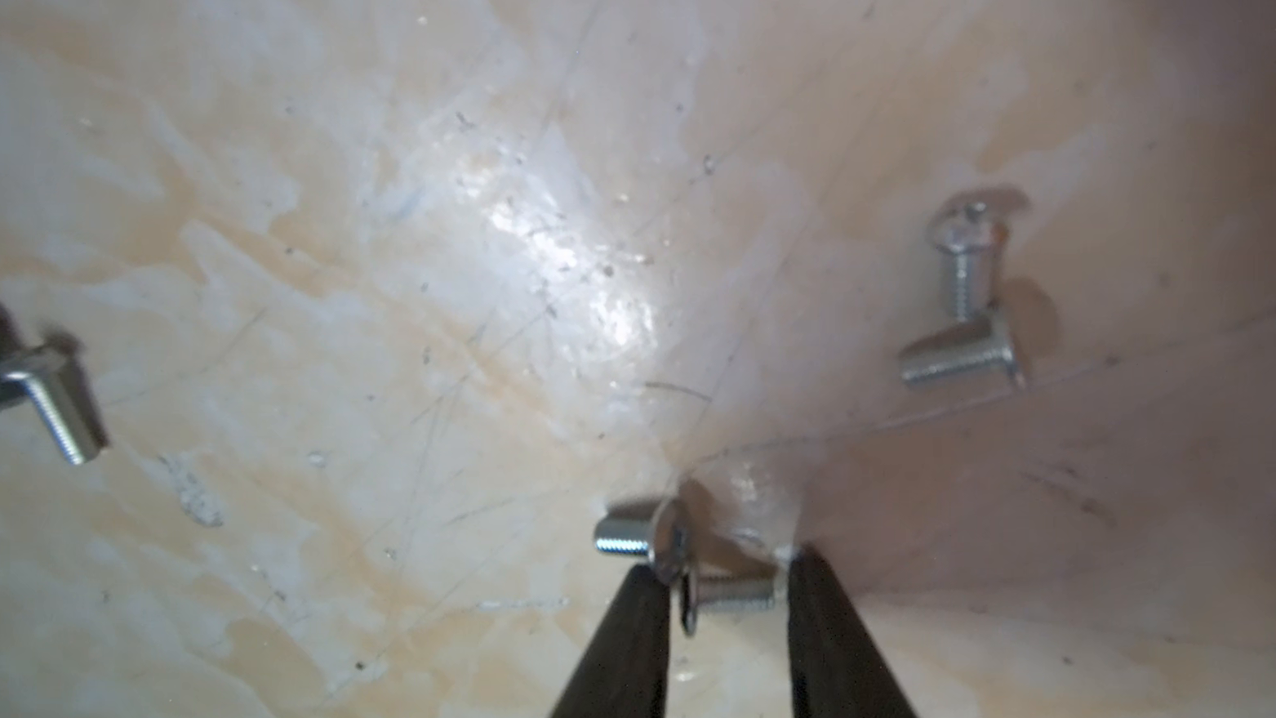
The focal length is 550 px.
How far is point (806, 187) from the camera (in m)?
0.073
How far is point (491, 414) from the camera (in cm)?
9.3
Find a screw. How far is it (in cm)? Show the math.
Position in the image: (969, 234)
Edges: (960, 205), (986, 307)
Span in the image = √((986 - 960)² + (307 - 205)²) = 105 px
Actual span ≈ 1.4 cm
Depth = focal length · actual span / span in the image = 550 · 1.4 / 105 = 7.3 cm
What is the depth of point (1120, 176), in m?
0.068
